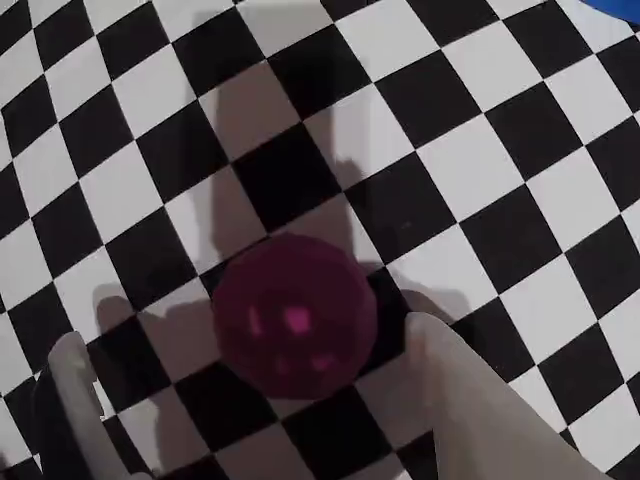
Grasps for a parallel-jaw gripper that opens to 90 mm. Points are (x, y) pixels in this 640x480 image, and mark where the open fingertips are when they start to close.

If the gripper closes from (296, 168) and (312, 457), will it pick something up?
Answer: Yes

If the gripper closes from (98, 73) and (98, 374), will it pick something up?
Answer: No

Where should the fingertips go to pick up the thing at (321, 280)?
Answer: [[259, 199], [346, 433]]

